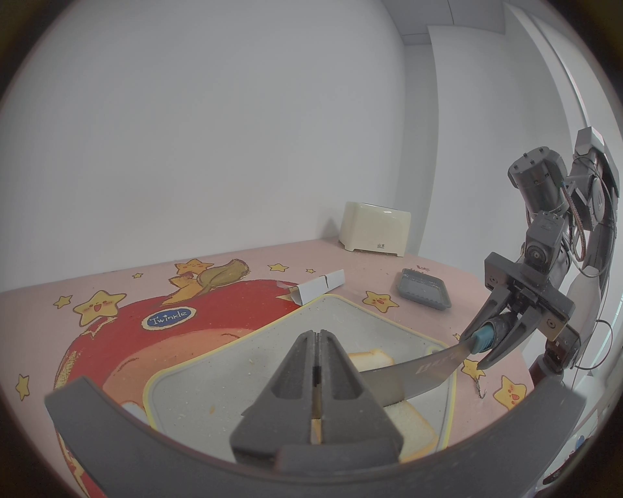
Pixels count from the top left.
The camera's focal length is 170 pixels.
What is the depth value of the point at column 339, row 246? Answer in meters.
0.580 meters
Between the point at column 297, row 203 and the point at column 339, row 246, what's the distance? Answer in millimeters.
205 millimeters
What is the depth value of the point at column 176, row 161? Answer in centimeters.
23.8 centimeters
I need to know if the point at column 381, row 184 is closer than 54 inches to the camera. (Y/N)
Y
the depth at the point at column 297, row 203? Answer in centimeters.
51.7 centimeters
